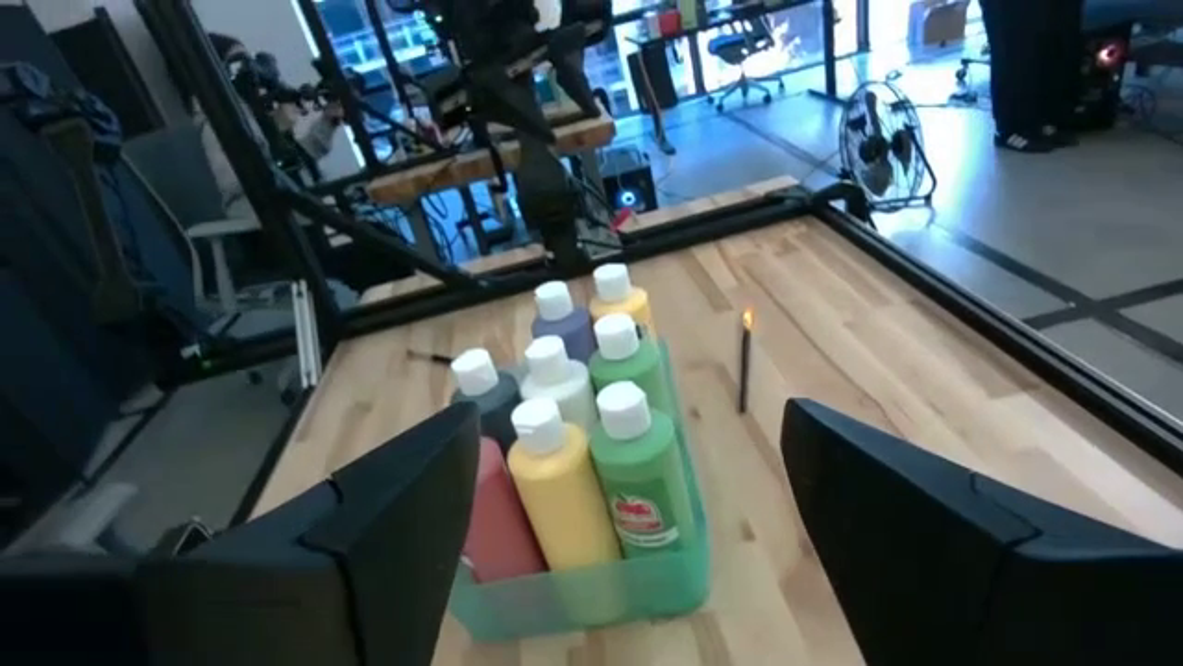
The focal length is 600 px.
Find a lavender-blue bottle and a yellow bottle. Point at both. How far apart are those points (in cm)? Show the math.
Lavender-blue bottle: pixel (564, 320), depth ≈ 47.6 cm
Yellow bottle: pixel (621, 298), depth ≈ 47.8 cm
Offset in the image plane ≈ 4.9 cm
Depth offset = 47.8 − 47.6 = 0.2 cm
Total distance = √(offset in the image plane² + depth offset²) = √(4.9² + 0.2²) = 4.9 cm
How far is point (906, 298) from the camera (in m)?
0.637
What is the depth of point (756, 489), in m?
0.467
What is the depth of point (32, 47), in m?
2.785
